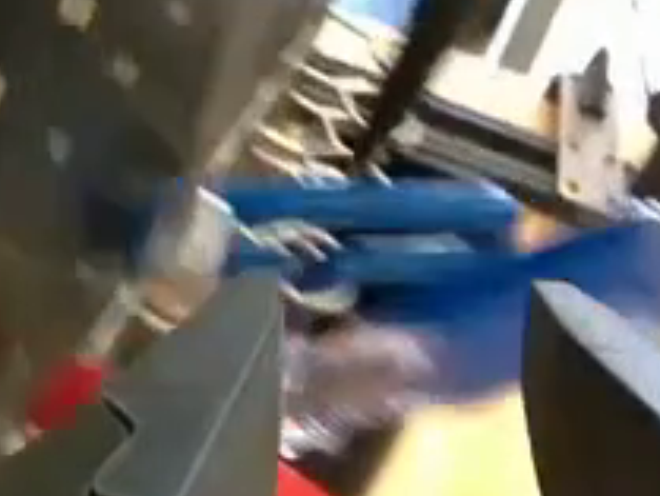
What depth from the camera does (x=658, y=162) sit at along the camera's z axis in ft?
2.352

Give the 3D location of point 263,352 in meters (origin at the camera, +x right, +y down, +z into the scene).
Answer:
(-0.006, 0.008, 0.086)

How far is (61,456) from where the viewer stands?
0.067m

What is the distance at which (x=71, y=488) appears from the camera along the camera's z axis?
0.063 meters

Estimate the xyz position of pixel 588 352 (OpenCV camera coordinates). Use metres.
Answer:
(0.021, 0.008, 0.085)

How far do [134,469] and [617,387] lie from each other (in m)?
0.037

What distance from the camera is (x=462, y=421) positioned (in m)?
0.577

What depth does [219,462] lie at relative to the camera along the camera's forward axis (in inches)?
2.74

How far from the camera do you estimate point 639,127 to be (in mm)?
803

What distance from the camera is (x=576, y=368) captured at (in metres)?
0.088

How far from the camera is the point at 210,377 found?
7.9 cm

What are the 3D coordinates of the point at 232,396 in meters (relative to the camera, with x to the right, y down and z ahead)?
(-0.007, 0.011, 0.076)

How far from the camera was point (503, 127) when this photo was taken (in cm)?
76.7
